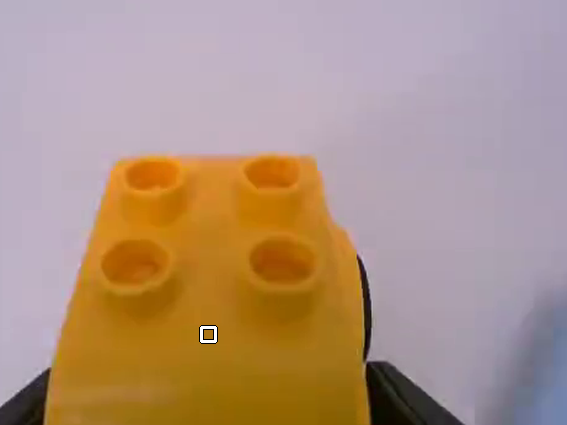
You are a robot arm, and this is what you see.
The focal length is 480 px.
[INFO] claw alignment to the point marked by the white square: left 2 mm, up 32 mm
